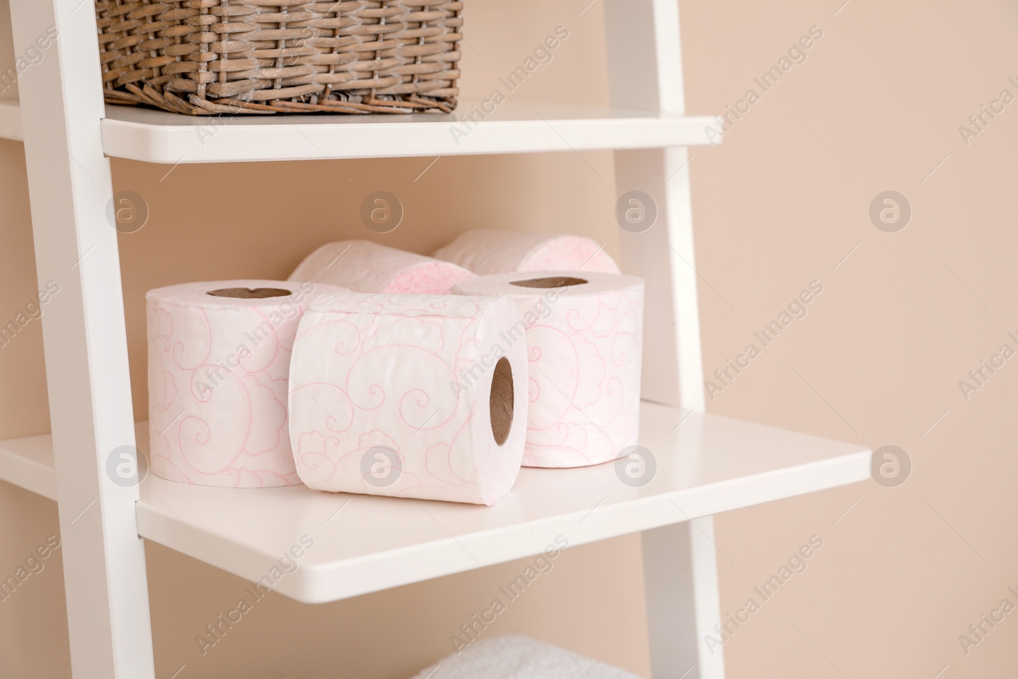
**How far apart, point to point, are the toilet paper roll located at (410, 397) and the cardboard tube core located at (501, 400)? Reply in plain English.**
Approximately 7.3 centimetres.

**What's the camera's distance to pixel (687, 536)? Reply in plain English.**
It's roughly 94.6 centimetres from the lens.

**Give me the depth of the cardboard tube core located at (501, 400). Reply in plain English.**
Around 80.1 centimetres.

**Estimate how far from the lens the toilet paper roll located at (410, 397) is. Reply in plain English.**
About 74.2 centimetres from the camera.

